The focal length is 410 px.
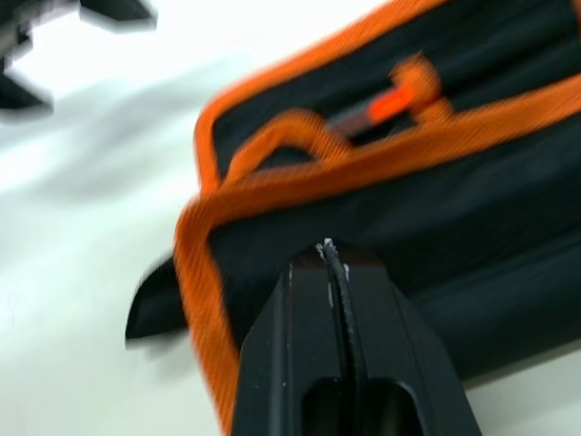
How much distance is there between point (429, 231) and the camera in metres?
0.107

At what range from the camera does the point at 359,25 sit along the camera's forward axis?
18.6 cm

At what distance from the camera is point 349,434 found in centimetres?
6.0

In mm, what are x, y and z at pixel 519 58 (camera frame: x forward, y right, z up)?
(146, 80, 55)

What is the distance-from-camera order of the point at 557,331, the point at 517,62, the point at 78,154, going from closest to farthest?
1. the point at 557,331
2. the point at 517,62
3. the point at 78,154

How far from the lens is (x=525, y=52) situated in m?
0.145

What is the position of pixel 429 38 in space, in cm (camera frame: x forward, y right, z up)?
(16.7, 5.5, 7.1)

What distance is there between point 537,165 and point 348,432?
85 millimetres

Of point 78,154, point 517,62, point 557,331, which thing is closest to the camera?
point 557,331

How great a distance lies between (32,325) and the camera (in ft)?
0.521

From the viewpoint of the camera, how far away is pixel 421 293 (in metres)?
0.102

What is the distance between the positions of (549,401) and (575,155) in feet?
0.197

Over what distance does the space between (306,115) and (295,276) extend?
108 mm

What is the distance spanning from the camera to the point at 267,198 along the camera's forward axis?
0.379ft

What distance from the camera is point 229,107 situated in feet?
0.617

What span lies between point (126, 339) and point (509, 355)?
10.5cm

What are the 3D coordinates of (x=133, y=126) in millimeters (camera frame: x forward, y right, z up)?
(262, -99, 57)

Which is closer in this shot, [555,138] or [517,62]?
[555,138]

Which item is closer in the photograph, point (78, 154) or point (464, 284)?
point (464, 284)

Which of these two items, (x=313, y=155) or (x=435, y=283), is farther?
(x=313, y=155)

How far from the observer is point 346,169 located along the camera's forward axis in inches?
4.72

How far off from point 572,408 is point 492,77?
10.7 cm

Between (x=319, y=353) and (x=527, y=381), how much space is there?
0.062m
